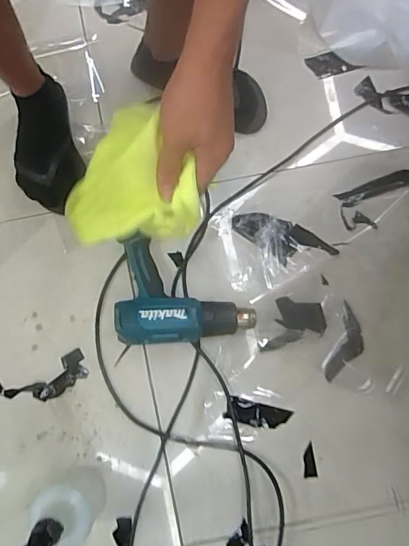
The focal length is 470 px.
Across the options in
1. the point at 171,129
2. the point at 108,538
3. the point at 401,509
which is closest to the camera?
the point at 171,129

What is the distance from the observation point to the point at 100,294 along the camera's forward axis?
81.1cm

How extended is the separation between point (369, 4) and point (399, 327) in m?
0.656

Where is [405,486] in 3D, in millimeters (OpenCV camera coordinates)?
(324, 350, 792)

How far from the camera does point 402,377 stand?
84.3 cm

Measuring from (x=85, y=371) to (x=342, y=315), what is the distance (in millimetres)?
458

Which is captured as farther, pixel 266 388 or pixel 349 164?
pixel 349 164

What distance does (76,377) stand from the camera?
768 mm

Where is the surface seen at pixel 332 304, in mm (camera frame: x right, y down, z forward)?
(223, 59, 865)

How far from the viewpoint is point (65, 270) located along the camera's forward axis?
0.817 metres

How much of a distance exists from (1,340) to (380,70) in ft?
2.913

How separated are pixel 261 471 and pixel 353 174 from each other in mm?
562

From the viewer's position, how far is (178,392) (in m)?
0.782

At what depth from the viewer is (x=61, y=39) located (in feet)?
3.199

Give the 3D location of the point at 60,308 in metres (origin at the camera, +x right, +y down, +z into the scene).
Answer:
(-0.256, 0.063, 0.800)

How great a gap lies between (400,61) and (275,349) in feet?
2.069

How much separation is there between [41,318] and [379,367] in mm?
593

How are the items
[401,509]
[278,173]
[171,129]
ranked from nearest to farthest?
1. [171,129]
2. [401,509]
3. [278,173]

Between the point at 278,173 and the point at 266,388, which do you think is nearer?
the point at 266,388

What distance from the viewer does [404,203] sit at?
0.961 metres

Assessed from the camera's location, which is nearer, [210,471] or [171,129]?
[171,129]

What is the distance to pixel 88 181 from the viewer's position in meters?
0.445

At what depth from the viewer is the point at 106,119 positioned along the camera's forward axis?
90.9 cm
